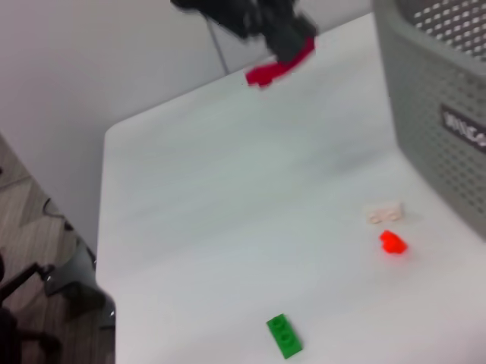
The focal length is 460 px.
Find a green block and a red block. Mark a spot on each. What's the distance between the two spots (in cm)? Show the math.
Green block: at (285, 337), depth: about 35.2 cm
Red block: at (393, 244), depth: about 38.2 cm
Gap across the image: about 11.4 cm
Depth gap = 38.2 - 35.2 = 3.0 cm
Distance = sqrt(gap across the image^2 + depth gap^2) = sqrt(11.4^2 + 3.0^2) = 11.8 cm
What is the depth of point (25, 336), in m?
1.52
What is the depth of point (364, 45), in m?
0.71
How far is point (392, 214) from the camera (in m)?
0.42
